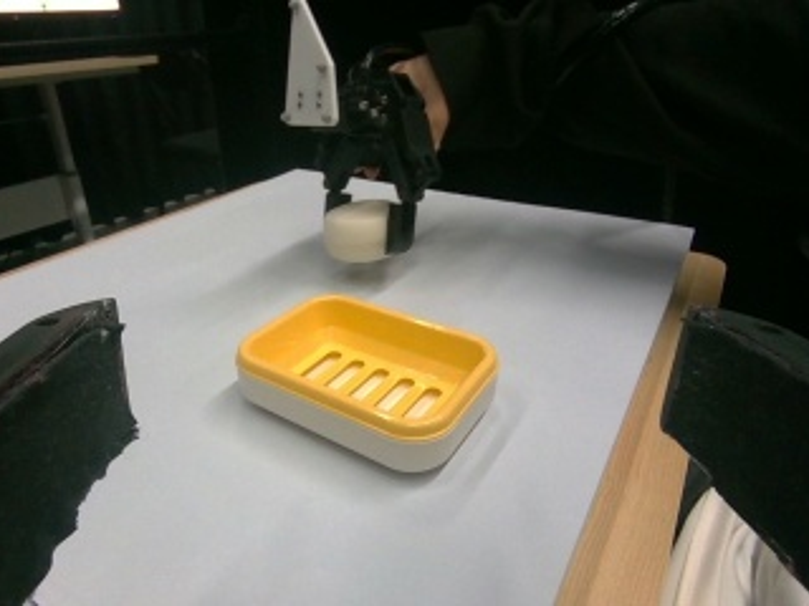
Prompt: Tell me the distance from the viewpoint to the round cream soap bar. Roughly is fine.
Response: 17 in.

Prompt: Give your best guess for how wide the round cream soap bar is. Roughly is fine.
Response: 2 in.

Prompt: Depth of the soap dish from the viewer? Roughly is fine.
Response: 13 in.

